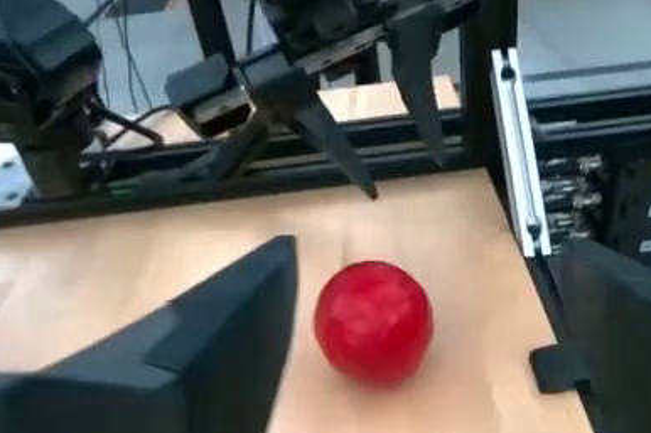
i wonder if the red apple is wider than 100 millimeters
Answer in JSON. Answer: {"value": false}
